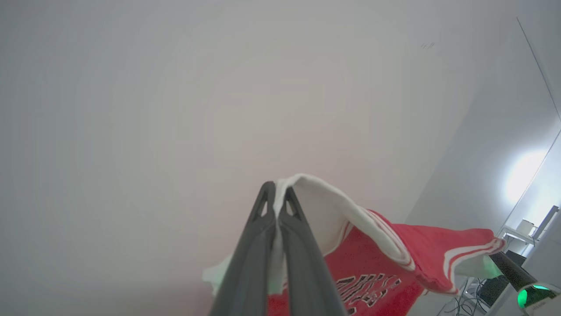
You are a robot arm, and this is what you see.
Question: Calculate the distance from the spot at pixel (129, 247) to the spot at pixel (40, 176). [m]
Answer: 0.140 m

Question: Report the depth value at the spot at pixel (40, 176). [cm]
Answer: 23.4 cm

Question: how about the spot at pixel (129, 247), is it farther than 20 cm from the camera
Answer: yes

